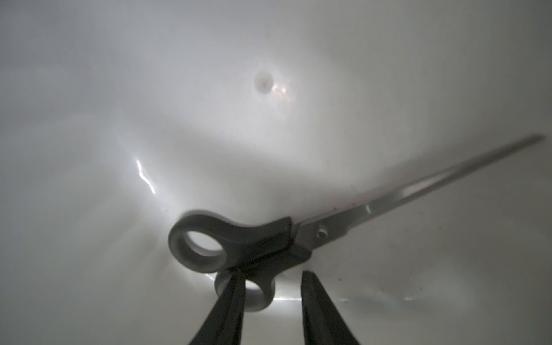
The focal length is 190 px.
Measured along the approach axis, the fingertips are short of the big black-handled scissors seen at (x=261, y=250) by 0.8 cm.
